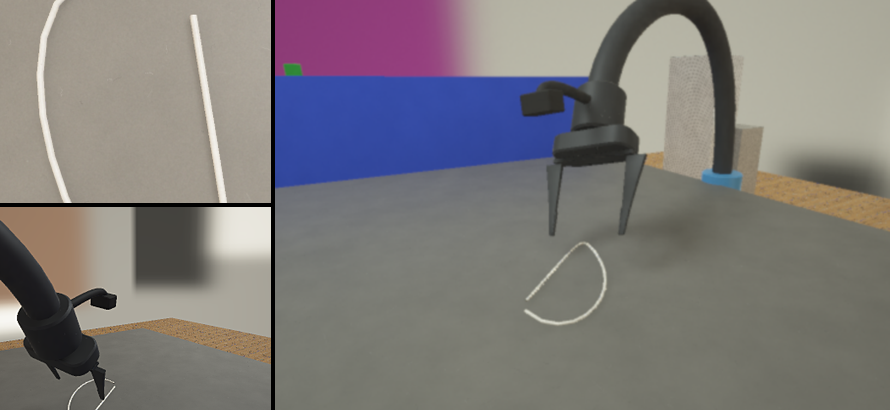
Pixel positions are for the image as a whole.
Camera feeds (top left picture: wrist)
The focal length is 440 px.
<question>What depth does the camera see the spot at (256,116) at (mm)? Just the number.</question>
<answer>184</answer>
<question>depth from camera for the spot at (3,33)
(in mm) Just the number.</question>
<answer>216</answer>
<question>How far are the spot at (5,49) and the spot at (0,84) from each other (mm)? Just the number.</question>
<answer>17</answer>
<question>If I'm looking through this camera, how far away is the spot at (0,84) (mm)? Just the number.</question>
<answer>212</answer>
<question>Quick one: depth of the spot at (158,83) (mm)? Just the number.</question>
<answer>195</answer>
<question>How far does the spot at (3,33) sit from the spot at (158,83) (mm)? Just the number.</question>
<answer>79</answer>
<question>what depth is the spot at (5,49) at
(in mm) Just the number.</question>
<answer>215</answer>
